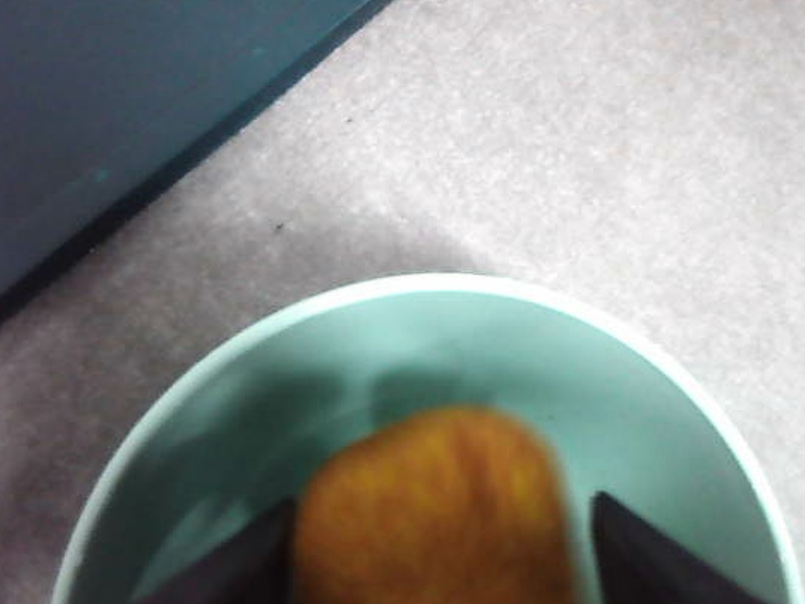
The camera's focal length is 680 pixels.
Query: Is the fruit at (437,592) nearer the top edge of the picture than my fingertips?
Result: no
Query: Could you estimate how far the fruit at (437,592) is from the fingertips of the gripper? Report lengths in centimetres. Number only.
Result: 2.4
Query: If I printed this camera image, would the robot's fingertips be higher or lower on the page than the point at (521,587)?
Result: higher
